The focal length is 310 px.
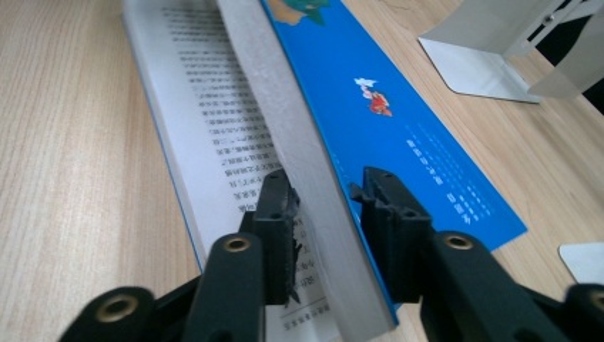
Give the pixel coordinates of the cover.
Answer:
(399, 120)

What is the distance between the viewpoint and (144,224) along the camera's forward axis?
0.456 ft

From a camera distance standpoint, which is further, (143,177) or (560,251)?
(560,251)

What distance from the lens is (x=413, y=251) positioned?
0.074m

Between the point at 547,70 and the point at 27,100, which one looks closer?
the point at 27,100

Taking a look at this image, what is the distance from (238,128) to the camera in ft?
0.570

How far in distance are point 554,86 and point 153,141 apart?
355 mm

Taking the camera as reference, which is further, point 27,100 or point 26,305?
point 27,100

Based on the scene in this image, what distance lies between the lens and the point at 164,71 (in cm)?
18.2

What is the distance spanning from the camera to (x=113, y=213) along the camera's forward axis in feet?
0.452

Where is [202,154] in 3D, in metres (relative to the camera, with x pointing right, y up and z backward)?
(-0.051, 0.008, -0.159)

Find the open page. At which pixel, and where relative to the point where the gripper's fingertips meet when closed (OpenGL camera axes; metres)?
(207,93), offset (-0.064, 0.052, -0.069)

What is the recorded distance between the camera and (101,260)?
126 millimetres

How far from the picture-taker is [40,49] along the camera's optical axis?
17.6 centimetres

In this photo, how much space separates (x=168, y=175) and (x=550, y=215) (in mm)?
270

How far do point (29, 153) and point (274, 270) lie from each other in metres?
0.139

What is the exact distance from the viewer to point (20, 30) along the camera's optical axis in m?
0.179

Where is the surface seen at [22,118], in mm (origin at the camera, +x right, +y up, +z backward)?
(-136, 25, -149)

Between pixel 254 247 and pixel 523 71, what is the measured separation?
442 millimetres
